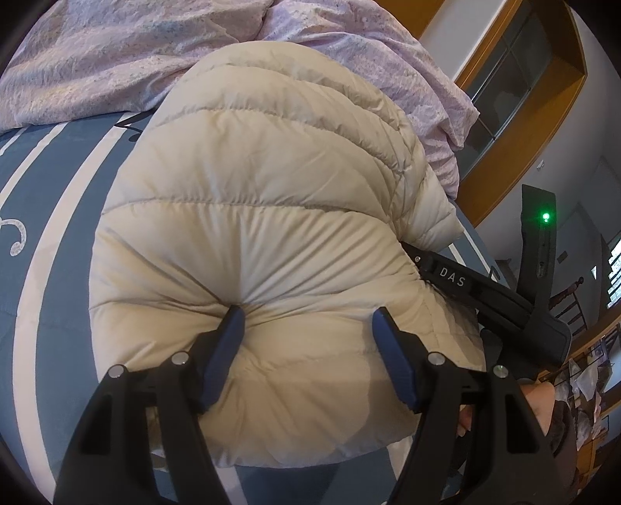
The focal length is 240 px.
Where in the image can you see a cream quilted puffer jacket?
(264, 218)

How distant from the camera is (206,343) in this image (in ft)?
0.264

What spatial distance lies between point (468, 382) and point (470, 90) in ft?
4.506

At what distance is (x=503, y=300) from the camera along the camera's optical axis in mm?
101

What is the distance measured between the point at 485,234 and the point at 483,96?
1.096m

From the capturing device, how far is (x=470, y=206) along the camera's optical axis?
1.333 m

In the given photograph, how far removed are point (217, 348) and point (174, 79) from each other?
361 millimetres

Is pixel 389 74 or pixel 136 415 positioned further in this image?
pixel 389 74

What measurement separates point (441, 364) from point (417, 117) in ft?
1.463

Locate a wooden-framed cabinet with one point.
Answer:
(516, 109)

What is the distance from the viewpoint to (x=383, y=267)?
0.121 m

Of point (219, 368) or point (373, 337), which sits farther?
point (373, 337)

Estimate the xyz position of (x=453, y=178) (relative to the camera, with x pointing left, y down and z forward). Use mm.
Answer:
(-376, -195, 518)

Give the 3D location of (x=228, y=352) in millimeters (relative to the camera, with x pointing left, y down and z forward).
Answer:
(33, 41, 88)

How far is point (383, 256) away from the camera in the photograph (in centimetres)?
12.2

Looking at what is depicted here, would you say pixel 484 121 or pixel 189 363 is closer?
pixel 189 363

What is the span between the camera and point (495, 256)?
2.272 metres

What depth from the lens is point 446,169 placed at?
0.491m

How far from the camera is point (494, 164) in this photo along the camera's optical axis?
3.700 feet
